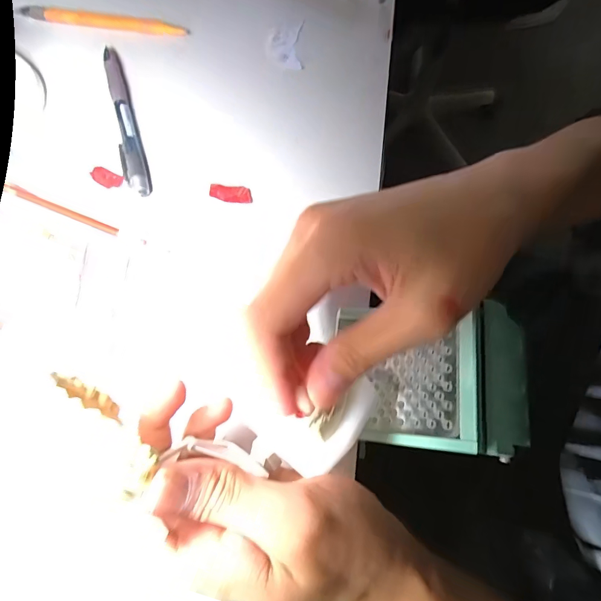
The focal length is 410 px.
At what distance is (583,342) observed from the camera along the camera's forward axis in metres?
0.353

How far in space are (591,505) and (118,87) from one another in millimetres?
452

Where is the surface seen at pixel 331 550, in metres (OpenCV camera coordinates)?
(0.011, 0.092, 0.151)

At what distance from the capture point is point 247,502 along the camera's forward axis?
0.501 ft

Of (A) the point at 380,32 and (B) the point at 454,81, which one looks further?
(B) the point at 454,81

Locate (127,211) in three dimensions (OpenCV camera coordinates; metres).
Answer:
(-0.119, -0.061, 0.285)

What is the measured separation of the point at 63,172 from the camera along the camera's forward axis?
29.9 cm

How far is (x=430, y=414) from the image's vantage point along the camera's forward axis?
200mm

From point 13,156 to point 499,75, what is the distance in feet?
4.152

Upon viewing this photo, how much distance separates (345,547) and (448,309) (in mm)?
97

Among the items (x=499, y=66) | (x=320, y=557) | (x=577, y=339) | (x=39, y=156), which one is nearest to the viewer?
(x=320, y=557)

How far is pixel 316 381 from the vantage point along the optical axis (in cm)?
17.3

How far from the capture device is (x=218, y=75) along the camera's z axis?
12.78 inches

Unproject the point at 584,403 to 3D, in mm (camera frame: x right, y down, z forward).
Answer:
(227, 82, 325)

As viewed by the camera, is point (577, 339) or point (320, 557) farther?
point (577, 339)

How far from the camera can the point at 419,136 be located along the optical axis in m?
1.288

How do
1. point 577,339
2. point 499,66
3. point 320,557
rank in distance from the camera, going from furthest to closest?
point 499,66, point 577,339, point 320,557

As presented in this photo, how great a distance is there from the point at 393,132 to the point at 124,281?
1214 mm

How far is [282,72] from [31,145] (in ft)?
0.642

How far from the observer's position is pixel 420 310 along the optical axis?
15.8 cm

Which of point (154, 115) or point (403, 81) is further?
point (403, 81)

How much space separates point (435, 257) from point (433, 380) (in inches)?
2.91

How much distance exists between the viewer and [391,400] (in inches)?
8.62
